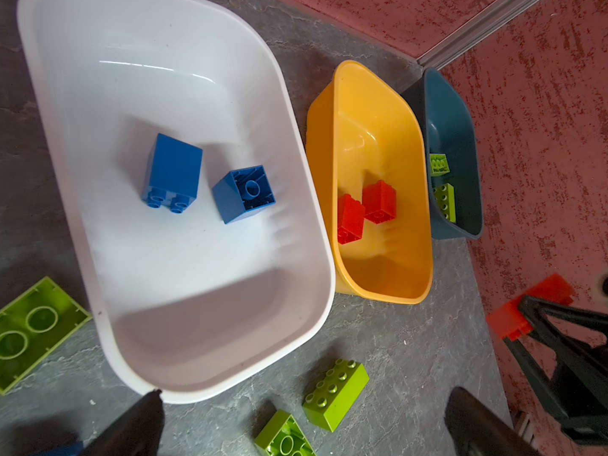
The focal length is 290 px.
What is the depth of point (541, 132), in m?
0.519
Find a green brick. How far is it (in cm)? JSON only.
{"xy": [4, 348], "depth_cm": 15.0}
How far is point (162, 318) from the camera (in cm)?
21.1
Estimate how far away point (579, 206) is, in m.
0.496
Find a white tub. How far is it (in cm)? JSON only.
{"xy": [211, 295], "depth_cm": 23.6}
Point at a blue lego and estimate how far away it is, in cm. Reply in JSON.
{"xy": [174, 168], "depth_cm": 20.4}
